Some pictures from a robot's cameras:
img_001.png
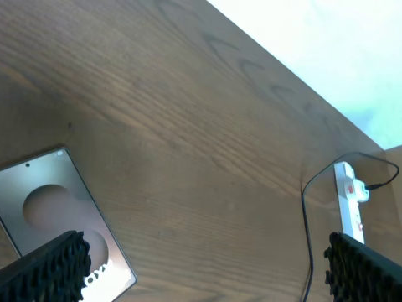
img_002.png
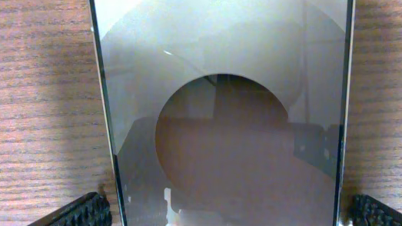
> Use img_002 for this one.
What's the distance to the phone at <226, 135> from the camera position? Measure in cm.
About 8.3 centimetres
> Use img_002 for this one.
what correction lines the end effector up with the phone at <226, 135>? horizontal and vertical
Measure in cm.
Left: 0.2 centimetres; up: 3.1 centimetres
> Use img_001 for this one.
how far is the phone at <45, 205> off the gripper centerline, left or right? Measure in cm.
Left: 16.0 centimetres
